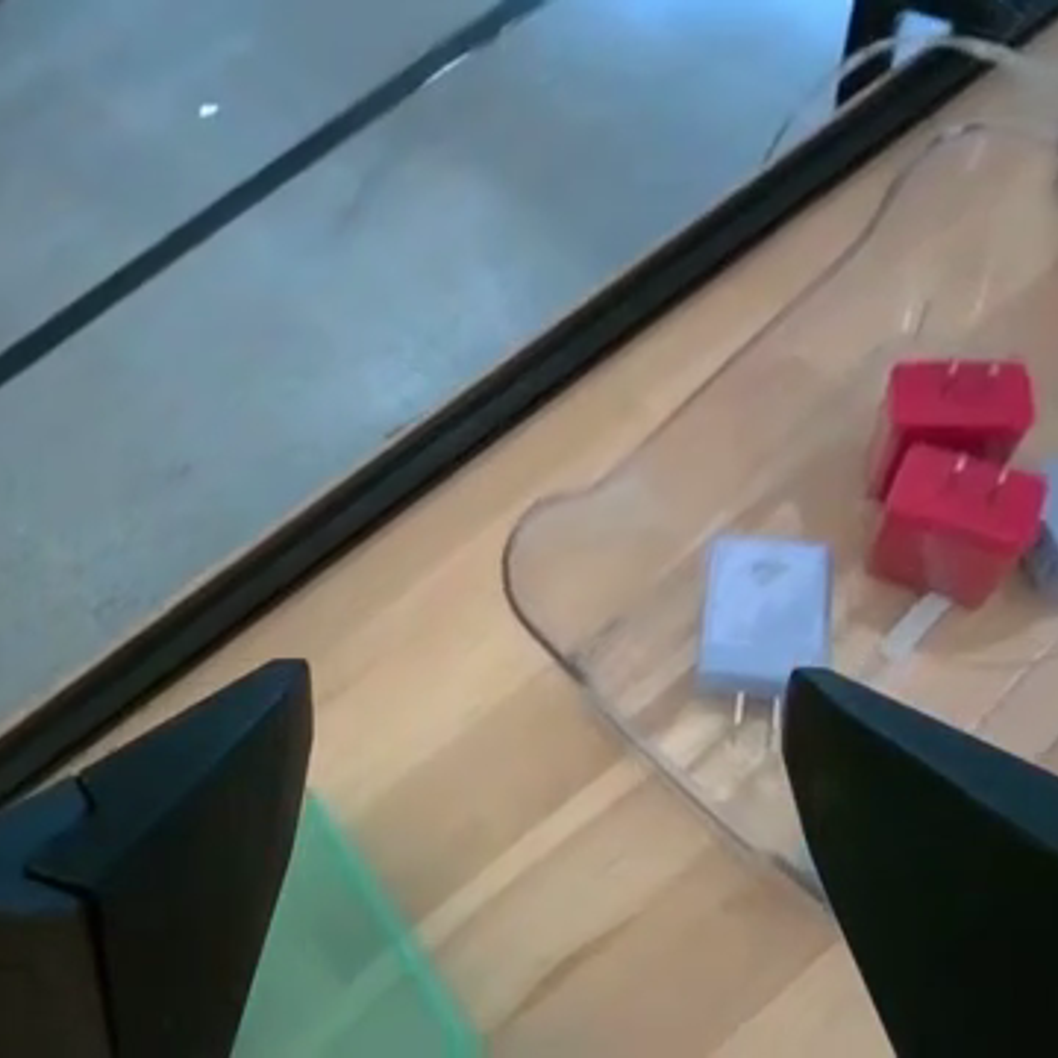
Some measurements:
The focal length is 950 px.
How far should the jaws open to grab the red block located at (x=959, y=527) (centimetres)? 4.6
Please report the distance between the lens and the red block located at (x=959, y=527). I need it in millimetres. 319
